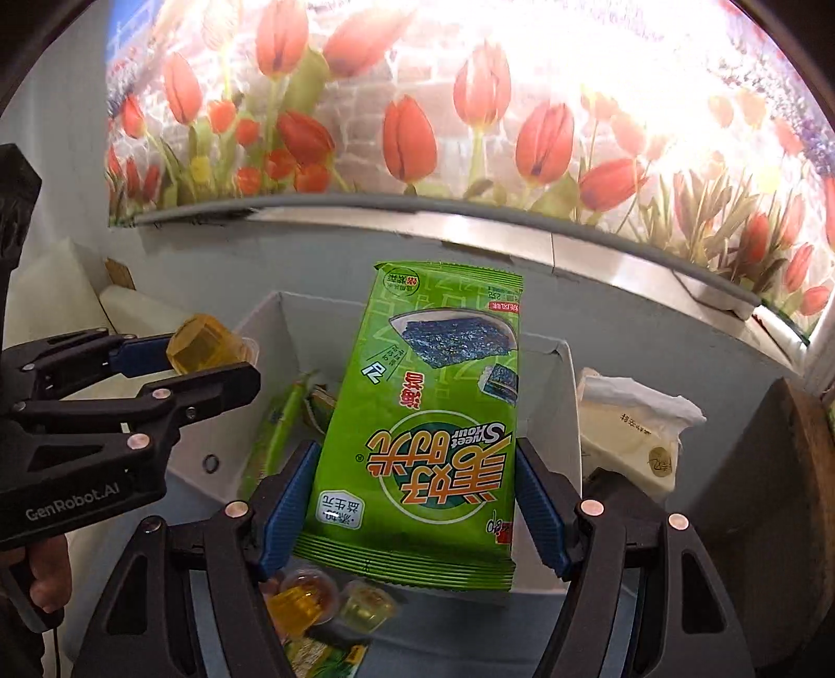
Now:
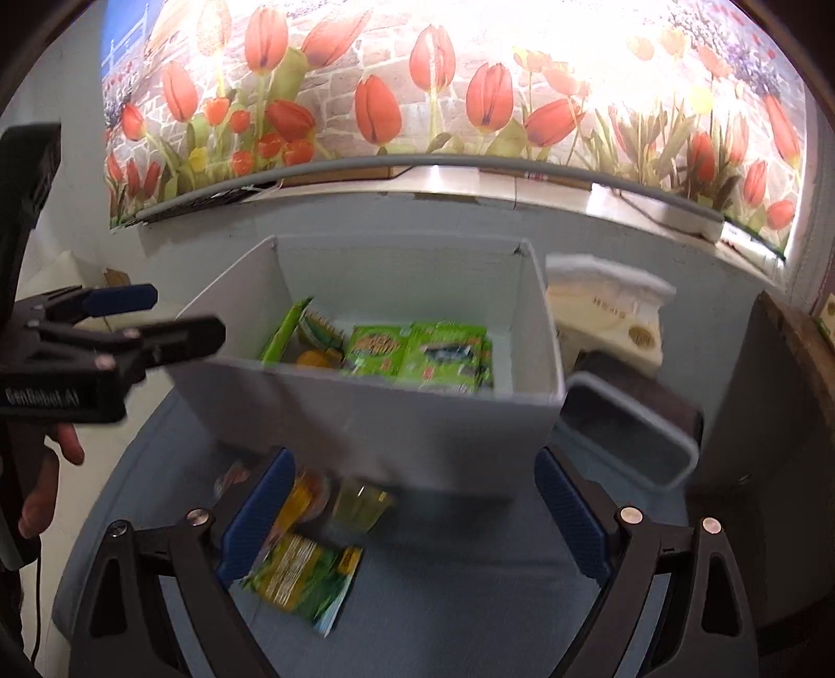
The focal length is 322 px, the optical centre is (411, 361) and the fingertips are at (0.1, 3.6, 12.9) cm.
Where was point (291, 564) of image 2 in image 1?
[305, 658]
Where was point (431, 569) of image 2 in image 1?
[428, 663]
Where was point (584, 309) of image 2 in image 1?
[610, 426]
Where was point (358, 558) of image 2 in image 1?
[363, 653]
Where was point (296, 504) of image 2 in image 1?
[308, 614]
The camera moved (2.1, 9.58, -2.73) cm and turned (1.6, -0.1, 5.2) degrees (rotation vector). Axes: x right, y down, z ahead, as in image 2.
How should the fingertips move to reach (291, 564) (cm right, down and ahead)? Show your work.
Match in image 1: (305, 658)
Lens distortion: too large to triangulate
Depth by eye: about 17.1 cm
Right of the camera: about -8.0 cm
Down from the camera: about 13.5 cm
Offset = (right, down, depth) - fingertips = (-8.0, 13.5, 17.1) - (0.1, 3.6, 12.9) = (-8.1, 9.9, 4.2) cm
Between the fingers? no
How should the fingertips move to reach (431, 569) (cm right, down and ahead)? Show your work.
Match in image 1: (428, 663)
Lens distortion: too large to triangulate
Depth by eye: about 18.9 cm
Right of the camera: about 1.4 cm
Down from the camera: about 14.5 cm
Offset = (right, down, depth) - fingertips = (1.4, 14.5, 18.9) - (0.1, 3.6, 12.9) = (1.3, 10.9, 6.0) cm
Between the fingers? no
